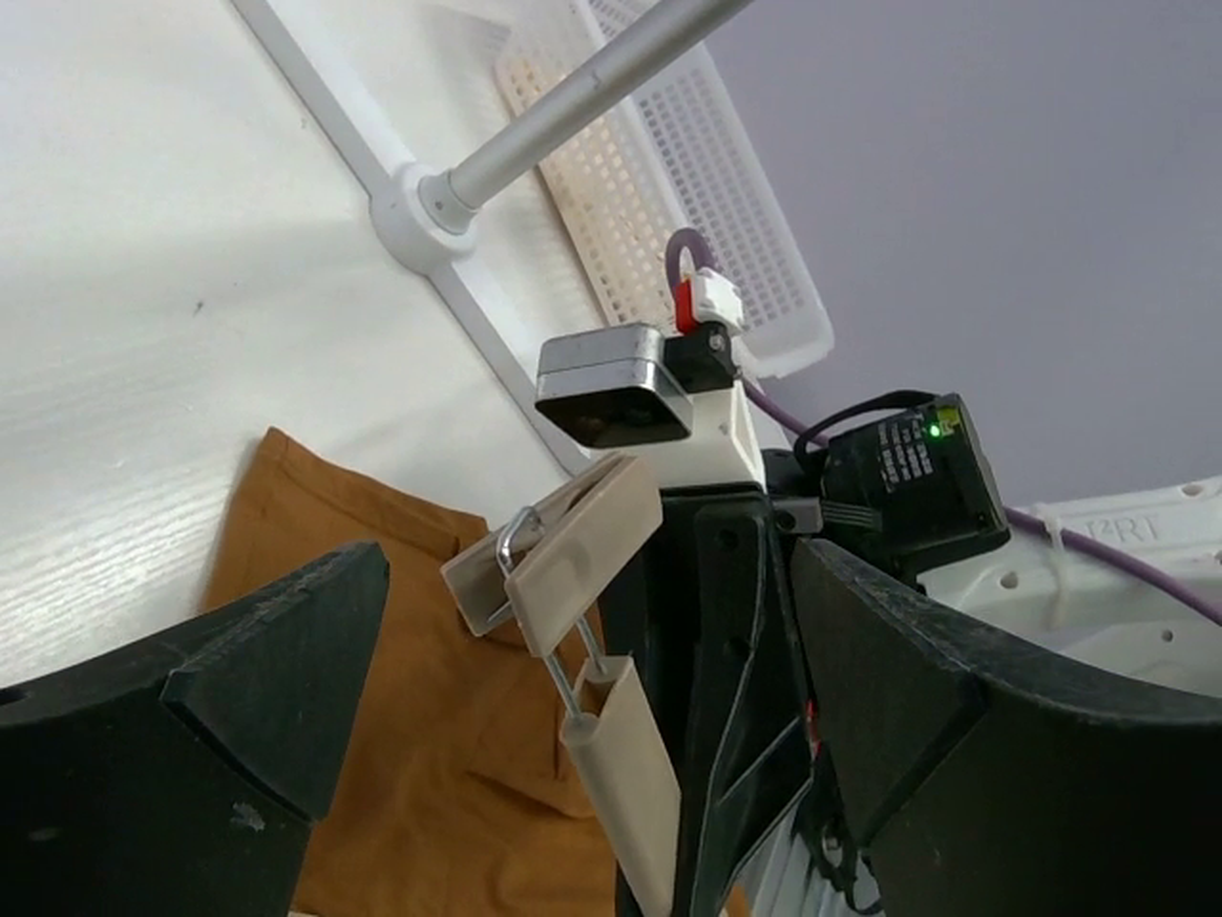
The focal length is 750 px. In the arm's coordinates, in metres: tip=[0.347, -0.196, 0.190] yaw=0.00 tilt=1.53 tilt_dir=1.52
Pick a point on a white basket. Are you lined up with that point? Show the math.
White basket: at (634, 182)
Where the gripper would land if it went straight down: (553, 564)
Gap right in the picture ≈ 0.144 m
Gap up in the picture ≈ 0.382 m
Picture right, in the arm's axes = (cos(yaw), sin(yaw)) = (cos(0.00), sin(0.00)) = (1.000, 0.000)
Picture up, in the arm's axes = (-sin(yaw), cos(yaw)) = (0.000, 1.000)
Move = gap right × picture right + gap up × picture up = 0.144 × (1.000, 0.000) + 0.382 × (0.000, 1.000) = (0.144, 0.382) m
Goal = tip + move = (0.347, -0.196) + (0.144, 0.382) = (0.491, 0.186) m
Distance to move = √(0.144² + 0.382²) = 0.408 m
Lined up (within 0.02 m)? 0.408 ≥ 0.02, so no
